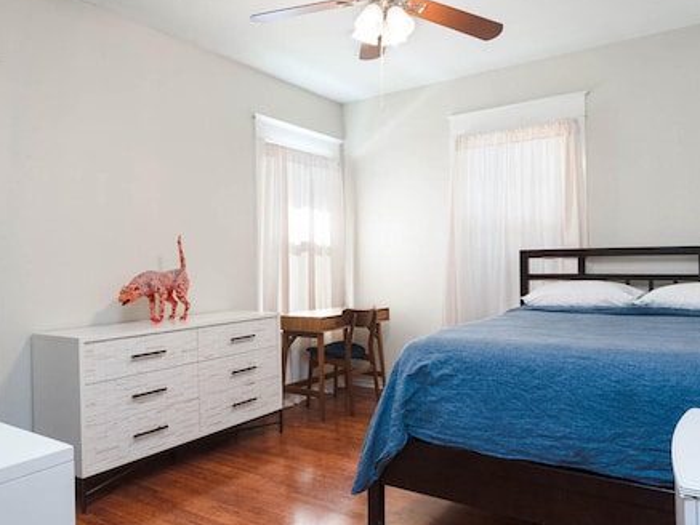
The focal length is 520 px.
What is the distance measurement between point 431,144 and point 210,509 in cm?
318

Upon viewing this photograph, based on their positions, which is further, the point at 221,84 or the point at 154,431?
the point at 221,84

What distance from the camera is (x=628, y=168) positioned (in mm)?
3472

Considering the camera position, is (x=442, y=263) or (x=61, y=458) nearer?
(x=61, y=458)

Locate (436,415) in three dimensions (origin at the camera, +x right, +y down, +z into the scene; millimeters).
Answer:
(339, 595, 2004)

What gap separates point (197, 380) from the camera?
117 inches

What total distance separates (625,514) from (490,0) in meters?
2.63

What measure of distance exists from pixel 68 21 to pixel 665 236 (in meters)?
3.78

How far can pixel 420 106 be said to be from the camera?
14.5ft

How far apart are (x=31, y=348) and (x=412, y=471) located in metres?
1.99

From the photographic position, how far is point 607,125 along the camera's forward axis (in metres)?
3.55

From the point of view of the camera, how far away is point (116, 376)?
102 inches

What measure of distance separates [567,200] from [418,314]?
1523 millimetres

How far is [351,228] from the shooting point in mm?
4838

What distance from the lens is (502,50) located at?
363 centimetres

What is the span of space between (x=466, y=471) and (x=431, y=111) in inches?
125

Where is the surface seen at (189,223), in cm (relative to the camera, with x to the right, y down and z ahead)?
(-105, -26, 351)

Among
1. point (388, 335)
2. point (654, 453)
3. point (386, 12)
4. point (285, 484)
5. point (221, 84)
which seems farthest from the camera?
point (388, 335)

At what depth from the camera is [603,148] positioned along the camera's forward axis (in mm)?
3569

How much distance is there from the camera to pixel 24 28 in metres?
2.73

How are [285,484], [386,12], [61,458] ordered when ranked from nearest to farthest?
[61,458]
[386,12]
[285,484]

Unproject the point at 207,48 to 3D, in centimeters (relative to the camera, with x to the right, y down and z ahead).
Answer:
(-95, -144, 360)
